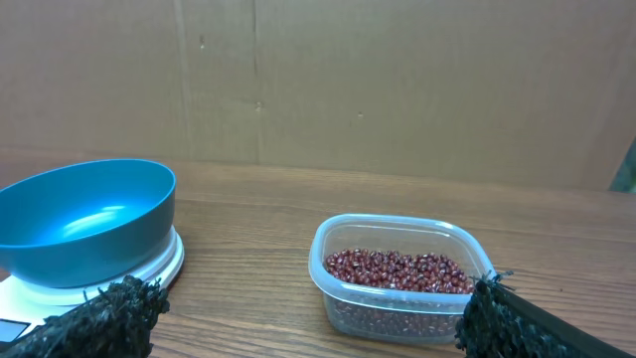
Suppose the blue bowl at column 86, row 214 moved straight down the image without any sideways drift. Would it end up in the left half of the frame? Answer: yes
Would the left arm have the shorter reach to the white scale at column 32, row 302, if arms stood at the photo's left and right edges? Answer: yes
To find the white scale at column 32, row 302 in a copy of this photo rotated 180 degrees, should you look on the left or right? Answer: right
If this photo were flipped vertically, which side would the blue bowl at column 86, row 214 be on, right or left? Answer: left
